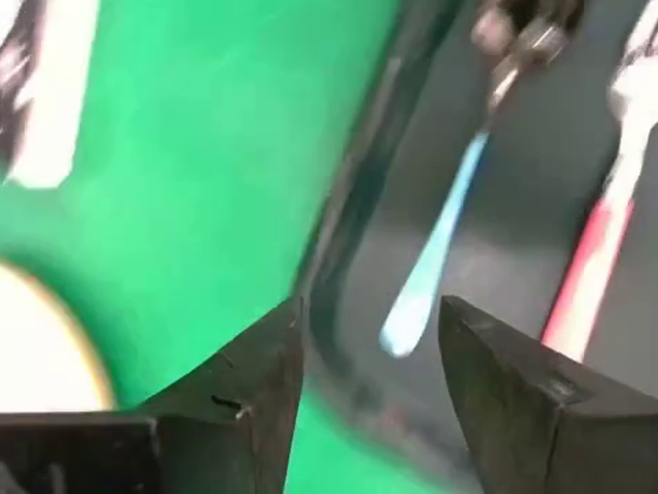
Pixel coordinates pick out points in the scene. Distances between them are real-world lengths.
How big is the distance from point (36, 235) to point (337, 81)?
251mm

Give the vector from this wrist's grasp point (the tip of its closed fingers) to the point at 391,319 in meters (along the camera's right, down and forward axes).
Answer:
(0.019, 0.019, 0.124)

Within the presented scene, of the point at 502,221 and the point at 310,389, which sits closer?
the point at 502,221

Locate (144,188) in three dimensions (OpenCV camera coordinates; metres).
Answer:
(-0.115, -0.036, 0.282)

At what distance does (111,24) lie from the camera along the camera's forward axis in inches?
10.62

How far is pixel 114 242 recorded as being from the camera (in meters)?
0.299

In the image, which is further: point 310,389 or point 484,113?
point 310,389

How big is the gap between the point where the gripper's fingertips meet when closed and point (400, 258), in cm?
12.1

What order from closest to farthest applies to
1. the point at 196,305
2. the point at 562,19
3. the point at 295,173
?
1. the point at 562,19
2. the point at 295,173
3. the point at 196,305

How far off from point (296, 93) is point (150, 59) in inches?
3.87

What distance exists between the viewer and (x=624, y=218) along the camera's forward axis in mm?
185

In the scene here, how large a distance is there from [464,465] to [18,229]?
341 mm

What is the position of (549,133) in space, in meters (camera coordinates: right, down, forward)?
(0.096, -0.049, 0.191)

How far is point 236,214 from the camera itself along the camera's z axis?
0.259 m

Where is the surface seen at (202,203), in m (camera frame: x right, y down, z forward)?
(-0.075, -0.026, 0.267)

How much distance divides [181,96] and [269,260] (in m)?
0.107

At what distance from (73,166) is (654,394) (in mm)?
353

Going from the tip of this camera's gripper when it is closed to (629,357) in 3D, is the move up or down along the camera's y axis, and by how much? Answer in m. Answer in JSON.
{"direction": "down", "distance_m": 0.031}

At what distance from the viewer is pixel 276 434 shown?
0.077 m

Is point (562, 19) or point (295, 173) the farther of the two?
point (295, 173)

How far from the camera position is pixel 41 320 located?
12.59 inches

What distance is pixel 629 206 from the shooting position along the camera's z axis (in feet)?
0.604

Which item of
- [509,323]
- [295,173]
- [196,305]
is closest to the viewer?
[509,323]

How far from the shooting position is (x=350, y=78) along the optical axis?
221mm

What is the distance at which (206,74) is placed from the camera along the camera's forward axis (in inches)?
9.89

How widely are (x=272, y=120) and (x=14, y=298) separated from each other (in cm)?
23.7

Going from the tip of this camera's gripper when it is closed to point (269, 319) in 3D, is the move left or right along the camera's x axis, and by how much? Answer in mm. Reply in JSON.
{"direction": "left", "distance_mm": 25}
